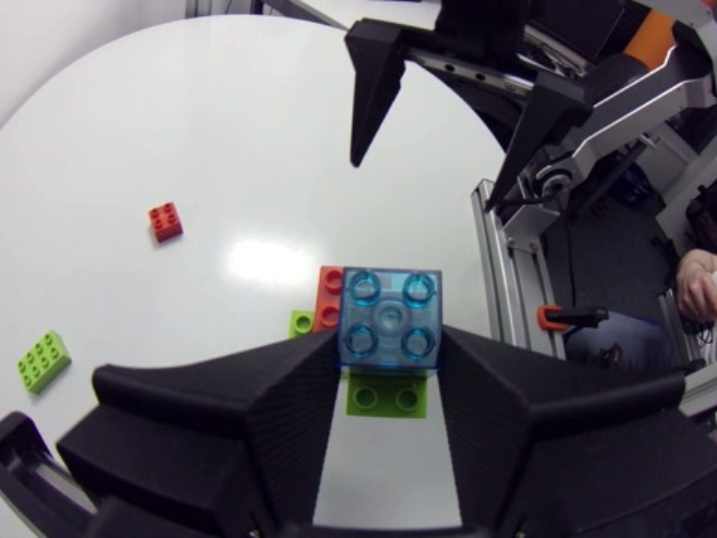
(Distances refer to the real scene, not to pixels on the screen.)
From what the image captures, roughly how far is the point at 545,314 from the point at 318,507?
0.302 m

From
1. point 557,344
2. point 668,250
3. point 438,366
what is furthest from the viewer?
point 668,250

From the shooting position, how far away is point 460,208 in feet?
1.507

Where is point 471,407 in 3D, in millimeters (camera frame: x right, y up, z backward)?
(22, -28, -62)

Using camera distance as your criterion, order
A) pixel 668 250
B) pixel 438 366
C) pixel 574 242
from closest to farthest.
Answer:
pixel 438 366 < pixel 574 242 < pixel 668 250

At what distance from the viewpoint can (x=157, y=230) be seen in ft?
1.002

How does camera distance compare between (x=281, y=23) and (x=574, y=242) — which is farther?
(x=574, y=242)

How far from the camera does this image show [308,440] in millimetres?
67

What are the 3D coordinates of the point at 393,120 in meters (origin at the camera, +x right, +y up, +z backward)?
(0.057, 0.250, -0.532)

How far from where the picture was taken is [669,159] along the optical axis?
6.708 ft

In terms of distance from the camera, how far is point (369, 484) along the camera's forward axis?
25.6cm

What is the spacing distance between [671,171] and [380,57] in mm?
3708

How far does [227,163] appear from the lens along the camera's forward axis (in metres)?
0.397

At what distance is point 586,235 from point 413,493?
199.4 centimetres

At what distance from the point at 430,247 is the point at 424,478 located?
0.265 meters

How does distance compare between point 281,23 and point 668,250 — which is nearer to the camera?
point 281,23

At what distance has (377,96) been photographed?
171 millimetres

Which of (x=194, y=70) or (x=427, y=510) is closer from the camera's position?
(x=427, y=510)

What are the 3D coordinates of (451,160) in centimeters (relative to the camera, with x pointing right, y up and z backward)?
(15.0, 17.4, -51.4)

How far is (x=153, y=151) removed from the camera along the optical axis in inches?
14.77

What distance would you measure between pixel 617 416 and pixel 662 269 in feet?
9.570

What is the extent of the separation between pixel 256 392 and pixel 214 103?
531mm

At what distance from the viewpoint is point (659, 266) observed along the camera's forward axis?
183.9 cm
